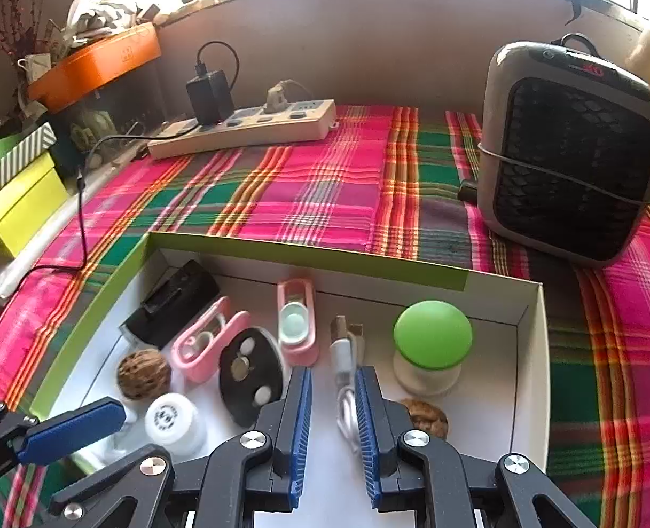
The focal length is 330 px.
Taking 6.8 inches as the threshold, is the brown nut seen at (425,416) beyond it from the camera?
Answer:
No
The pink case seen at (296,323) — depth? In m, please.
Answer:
0.149 meters
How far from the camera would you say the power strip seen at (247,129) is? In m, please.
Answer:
0.350 meters
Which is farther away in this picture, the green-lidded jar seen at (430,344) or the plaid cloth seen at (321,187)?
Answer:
The plaid cloth
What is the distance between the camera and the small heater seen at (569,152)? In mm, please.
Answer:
134 millimeters
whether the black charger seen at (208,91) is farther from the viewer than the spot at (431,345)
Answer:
Yes
